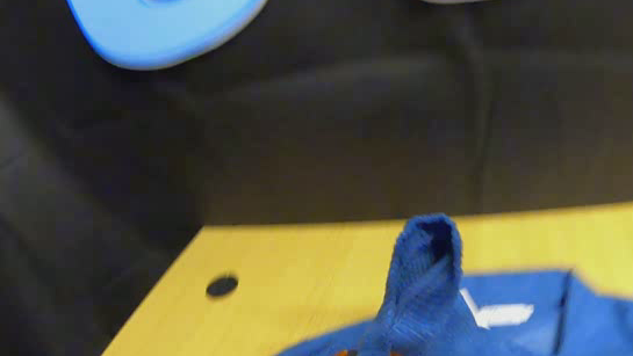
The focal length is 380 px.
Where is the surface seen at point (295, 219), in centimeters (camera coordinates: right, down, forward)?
(-3.2, 7.1, 55.2)

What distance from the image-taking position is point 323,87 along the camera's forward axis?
383 mm

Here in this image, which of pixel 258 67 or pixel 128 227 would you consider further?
pixel 128 227

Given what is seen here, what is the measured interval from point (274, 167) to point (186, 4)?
25.7cm

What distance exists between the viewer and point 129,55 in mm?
402

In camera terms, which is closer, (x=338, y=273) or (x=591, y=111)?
(x=591, y=111)

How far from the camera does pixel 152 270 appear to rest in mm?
742

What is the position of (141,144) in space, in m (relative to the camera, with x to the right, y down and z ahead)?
(-0.264, -0.059, 0.513)

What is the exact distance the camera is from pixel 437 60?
12.88 inches

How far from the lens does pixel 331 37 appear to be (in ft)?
1.121

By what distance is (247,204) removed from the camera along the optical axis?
552mm

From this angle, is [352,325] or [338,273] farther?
[338,273]

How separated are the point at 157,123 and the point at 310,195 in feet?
0.795

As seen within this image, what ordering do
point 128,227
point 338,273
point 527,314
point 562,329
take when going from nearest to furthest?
1. point 562,329
2. point 527,314
3. point 338,273
4. point 128,227

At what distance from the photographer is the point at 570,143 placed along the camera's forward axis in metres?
0.336

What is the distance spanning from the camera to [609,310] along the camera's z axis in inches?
9.48

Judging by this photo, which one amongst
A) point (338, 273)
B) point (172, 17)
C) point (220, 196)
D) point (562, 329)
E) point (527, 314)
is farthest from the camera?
point (220, 196)

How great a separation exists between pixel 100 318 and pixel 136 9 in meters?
0.715

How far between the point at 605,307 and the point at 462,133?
25.3 cm

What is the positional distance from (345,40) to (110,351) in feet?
1.857

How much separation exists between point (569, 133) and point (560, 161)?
0.143 feet

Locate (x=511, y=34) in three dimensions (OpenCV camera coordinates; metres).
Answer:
(0.174, -0.153, 0.283)

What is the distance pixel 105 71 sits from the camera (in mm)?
433
